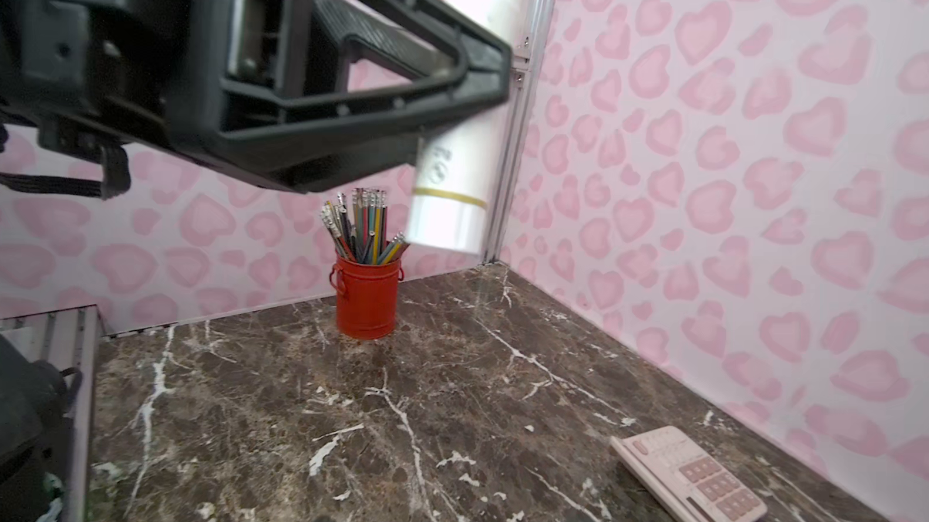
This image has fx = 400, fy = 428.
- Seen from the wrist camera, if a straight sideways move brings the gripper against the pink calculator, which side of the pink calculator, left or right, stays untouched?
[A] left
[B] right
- [B] right
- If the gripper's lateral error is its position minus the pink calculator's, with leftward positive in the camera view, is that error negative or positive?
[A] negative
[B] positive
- [B] positive
